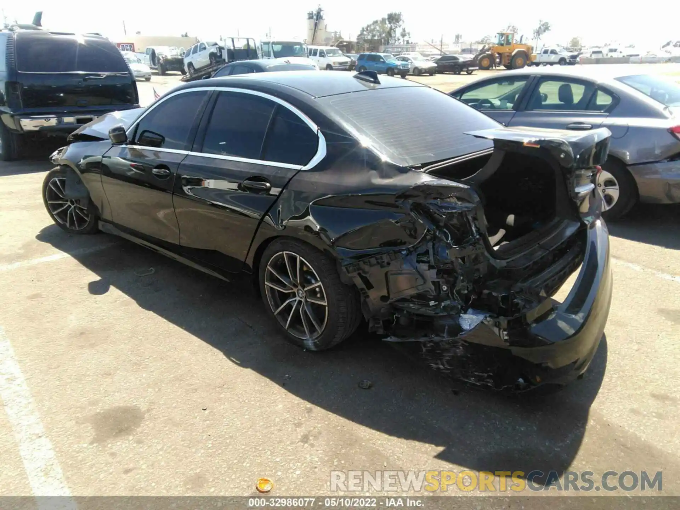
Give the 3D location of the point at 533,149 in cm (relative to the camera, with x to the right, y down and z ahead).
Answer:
(104, -57, 278)

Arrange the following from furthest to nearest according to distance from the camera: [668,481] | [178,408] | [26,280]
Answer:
[26,280], [178,408], [668,481]

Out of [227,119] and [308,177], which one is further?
[227,119]

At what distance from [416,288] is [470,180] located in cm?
93

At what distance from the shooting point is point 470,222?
259 cm

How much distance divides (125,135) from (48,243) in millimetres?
1740

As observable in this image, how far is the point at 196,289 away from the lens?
4.32m

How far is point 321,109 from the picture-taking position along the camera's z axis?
320 cm

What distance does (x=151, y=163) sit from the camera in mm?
4098

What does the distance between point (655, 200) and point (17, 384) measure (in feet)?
19.4

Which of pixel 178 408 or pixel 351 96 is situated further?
pixel 351 96

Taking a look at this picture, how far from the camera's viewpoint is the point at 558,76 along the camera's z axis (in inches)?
238

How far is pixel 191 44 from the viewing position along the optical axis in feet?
232

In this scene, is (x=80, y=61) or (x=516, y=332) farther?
(x=80, y=61)

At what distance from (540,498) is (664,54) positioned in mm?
79488

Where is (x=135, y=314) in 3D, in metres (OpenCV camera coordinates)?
(-1.54, 0.45, 3.90)

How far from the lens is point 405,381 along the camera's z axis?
3.05 metres

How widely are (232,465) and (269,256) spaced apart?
4.40 ft

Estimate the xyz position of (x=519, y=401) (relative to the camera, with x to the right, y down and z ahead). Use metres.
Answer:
(0.99, 0.81, 2.87)

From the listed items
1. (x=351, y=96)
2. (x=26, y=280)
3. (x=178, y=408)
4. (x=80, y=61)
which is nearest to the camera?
(x=178, y=408)

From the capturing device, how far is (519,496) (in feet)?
7.40

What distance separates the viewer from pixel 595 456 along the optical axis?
97.1 inches

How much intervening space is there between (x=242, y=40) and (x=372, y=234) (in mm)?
23550
